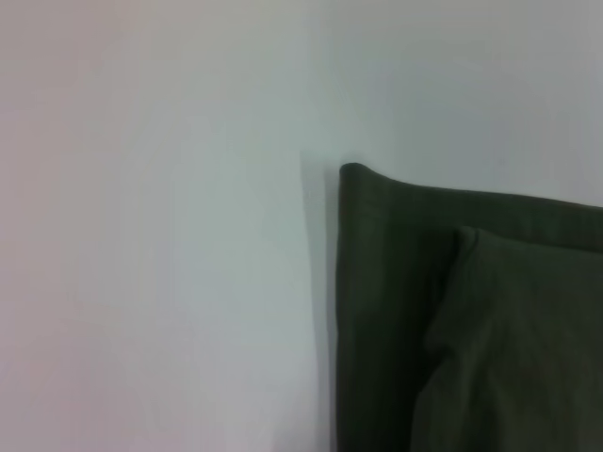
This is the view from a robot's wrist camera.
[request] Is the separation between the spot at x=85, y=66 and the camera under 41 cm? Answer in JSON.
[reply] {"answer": true}
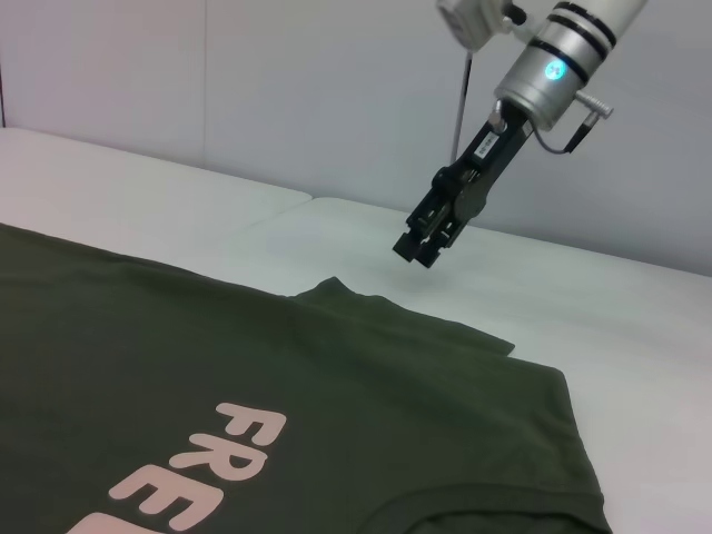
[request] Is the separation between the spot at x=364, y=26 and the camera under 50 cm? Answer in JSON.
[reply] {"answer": false}
